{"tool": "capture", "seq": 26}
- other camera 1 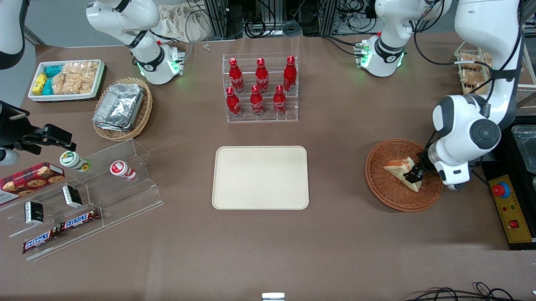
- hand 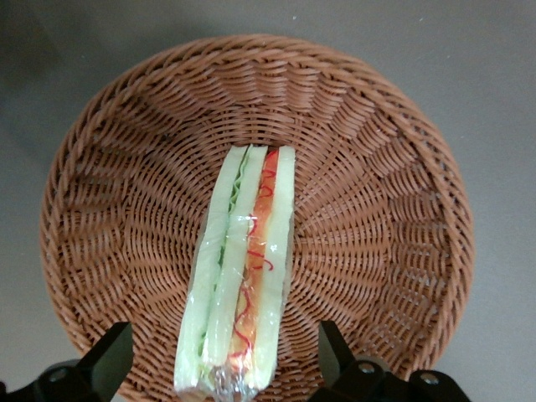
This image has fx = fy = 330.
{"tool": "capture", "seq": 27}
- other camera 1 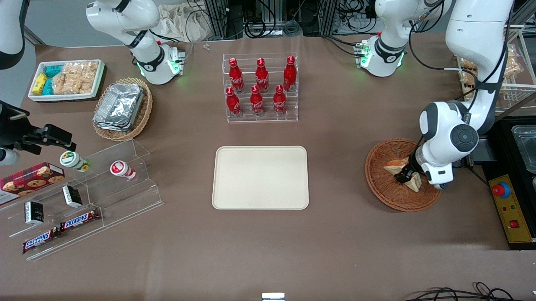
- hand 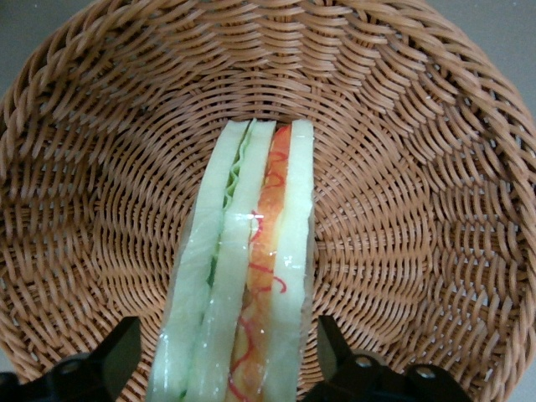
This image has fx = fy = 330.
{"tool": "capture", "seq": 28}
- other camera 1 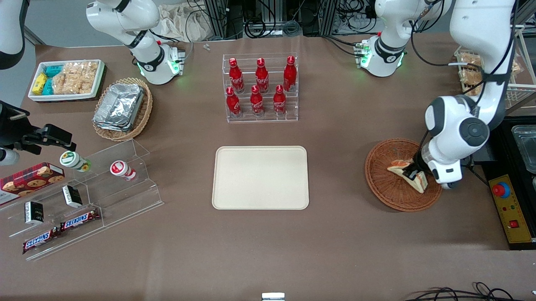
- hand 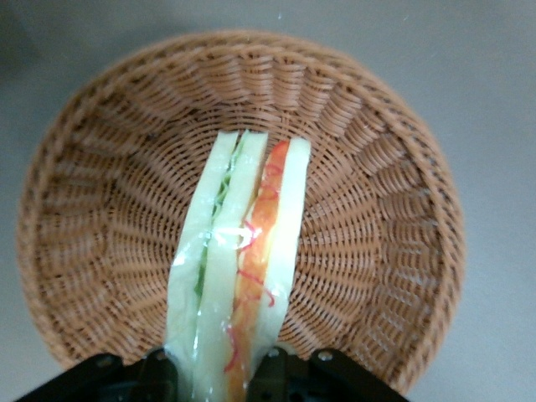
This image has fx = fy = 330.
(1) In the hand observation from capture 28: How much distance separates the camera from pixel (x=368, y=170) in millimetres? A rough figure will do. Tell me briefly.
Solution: Roughly 234mm from the viewpoint.
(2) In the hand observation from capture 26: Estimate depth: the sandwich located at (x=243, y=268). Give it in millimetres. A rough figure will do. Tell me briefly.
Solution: The depth is 172mm.
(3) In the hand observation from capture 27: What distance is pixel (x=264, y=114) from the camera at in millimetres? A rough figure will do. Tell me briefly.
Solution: I'd estimate 182mm.
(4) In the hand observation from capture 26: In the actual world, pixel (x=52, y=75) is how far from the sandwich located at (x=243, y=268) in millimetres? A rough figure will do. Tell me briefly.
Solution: Looks like 224mm.
